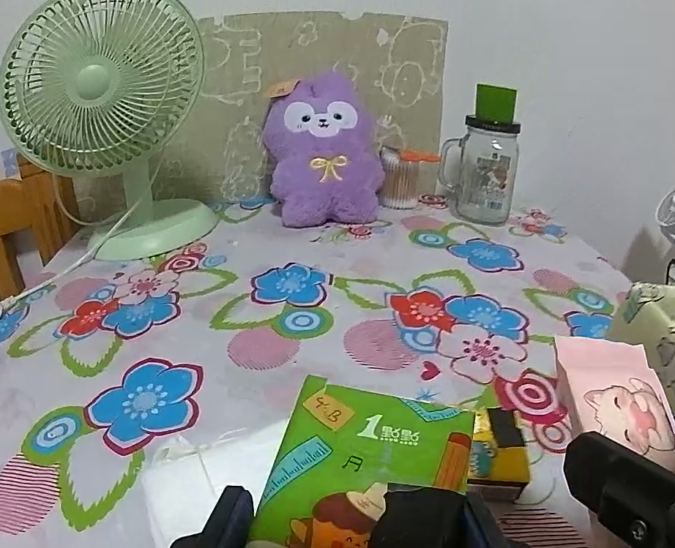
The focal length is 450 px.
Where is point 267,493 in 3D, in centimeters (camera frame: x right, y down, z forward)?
(-1.8, 5.3, 9.9)

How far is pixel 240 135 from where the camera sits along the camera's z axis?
635 mm

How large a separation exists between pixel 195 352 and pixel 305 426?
0.230 metres

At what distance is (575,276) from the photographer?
0.451 meters

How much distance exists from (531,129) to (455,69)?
163mm

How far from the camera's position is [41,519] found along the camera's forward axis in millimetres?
184

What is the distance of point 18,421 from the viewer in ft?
0.825

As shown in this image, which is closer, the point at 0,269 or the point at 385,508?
the point at 385,508

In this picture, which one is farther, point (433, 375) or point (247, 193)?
point (247, 193)

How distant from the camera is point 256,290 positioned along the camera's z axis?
40.9 centimetres

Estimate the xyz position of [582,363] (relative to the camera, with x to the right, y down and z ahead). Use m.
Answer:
(0.077, 0.025, 0.124)

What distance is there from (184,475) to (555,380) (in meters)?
0.254

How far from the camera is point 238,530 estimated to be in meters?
0.091

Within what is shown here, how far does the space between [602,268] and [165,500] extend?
51.4 cm

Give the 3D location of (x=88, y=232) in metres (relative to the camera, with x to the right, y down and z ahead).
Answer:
(-0.366, -0.080, 0.599)

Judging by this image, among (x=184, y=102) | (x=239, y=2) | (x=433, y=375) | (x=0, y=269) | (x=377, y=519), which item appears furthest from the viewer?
(x=0, y=269)

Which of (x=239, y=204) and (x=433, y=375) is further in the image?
(x=239, y=204)

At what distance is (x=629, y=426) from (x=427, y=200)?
0.585m

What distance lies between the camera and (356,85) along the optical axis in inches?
24.64

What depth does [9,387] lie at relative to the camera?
0.285m

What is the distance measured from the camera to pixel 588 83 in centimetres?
64.4

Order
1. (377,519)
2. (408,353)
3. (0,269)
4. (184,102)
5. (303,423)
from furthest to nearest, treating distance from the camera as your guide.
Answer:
(0,269), (184,102), (408,353), (303,423), (377,519)

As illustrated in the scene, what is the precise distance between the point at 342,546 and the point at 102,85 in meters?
0.436
